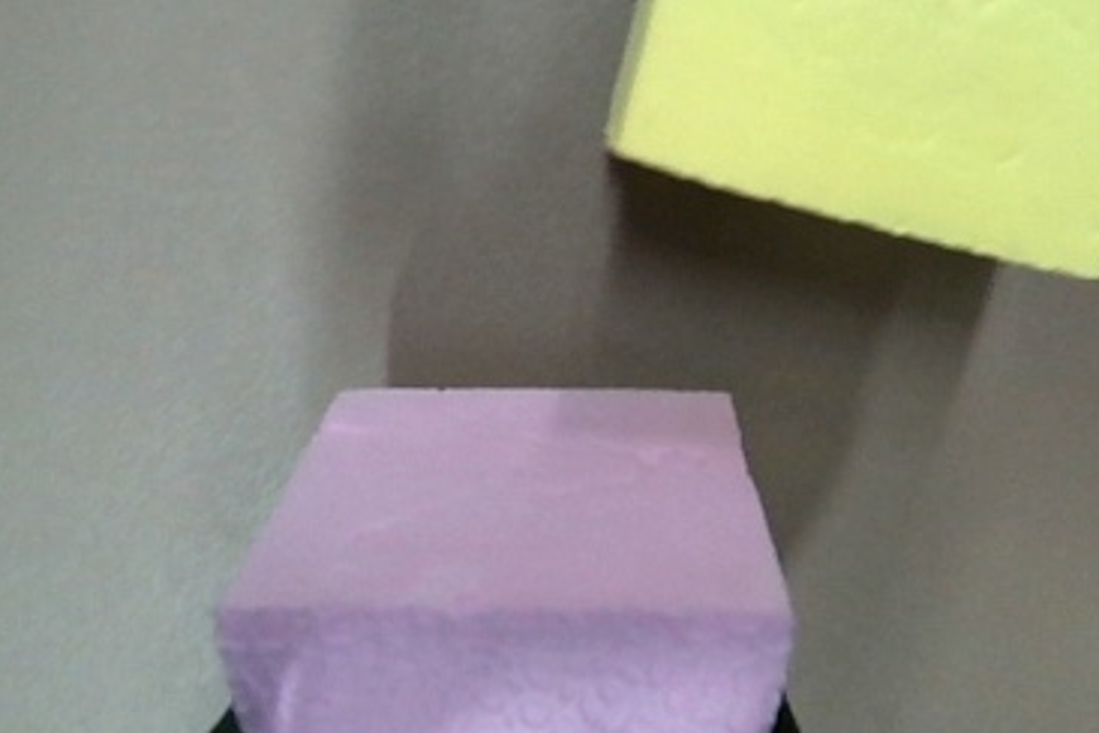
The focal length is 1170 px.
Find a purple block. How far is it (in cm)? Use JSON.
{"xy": [508, 617], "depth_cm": 11.7}
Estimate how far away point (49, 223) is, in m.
0.189
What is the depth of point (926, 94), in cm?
12.8
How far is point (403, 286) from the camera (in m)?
0.191
